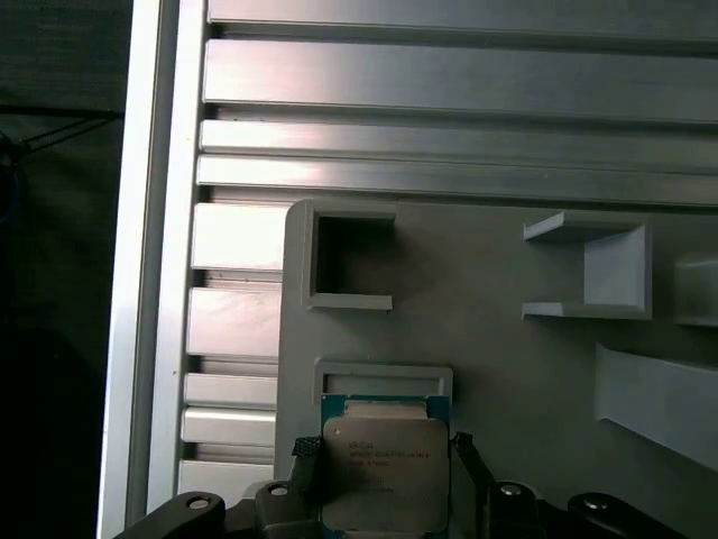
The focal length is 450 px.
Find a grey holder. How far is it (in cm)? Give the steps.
Location: (617, 246)
Edges: (587, 317), (588, 213)
Size in the image = √((588 − 587)² + (317 − 213)²) = 104 px
Actual size ≈ 3.8 cm
Distance = focal length × actual size / size in the image = 450 × 3.8 / 104 = 16.4 cm
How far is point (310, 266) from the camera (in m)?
0.163
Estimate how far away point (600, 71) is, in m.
0.209
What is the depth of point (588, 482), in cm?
19.5
